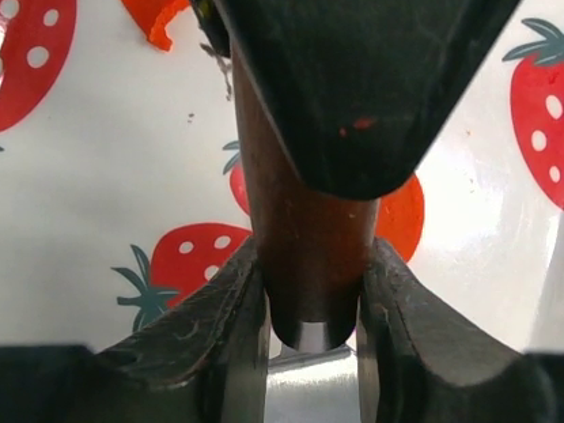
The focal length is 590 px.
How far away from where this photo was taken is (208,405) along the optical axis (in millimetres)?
64

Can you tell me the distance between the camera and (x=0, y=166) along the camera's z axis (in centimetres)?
20.9

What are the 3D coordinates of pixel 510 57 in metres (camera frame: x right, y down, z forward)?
(0.096, -0.064, 0.234)

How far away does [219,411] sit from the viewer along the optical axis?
2.69 inches

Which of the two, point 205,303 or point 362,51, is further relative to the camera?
point 205,303

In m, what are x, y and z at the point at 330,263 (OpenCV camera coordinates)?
(0.009, 0.009, 0.107)

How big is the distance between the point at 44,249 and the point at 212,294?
0.13m

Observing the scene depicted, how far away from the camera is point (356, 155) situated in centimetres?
6.1

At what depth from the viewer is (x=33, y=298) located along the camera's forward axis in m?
0.21

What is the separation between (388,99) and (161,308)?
175 millimetres

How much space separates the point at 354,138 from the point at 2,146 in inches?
7.22

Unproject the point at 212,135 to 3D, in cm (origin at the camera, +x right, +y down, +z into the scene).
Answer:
(-2.5, -2.8, 21.8)

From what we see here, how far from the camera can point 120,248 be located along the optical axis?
0.21 m

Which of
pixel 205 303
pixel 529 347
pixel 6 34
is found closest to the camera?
pixel 205 303

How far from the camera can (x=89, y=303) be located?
0.21 meters

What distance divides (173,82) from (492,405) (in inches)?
7.58

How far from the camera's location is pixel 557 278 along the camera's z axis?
0.24m

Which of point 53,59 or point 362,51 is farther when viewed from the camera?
point 53,59

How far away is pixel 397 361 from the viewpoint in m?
0.07

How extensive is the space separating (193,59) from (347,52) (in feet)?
0.57

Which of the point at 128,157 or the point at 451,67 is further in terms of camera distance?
the point at 128,157

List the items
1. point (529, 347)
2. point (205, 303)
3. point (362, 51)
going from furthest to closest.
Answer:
point (529, 347) > point (205, 303) > point (362, 51)

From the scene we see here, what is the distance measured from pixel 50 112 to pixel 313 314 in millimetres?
139
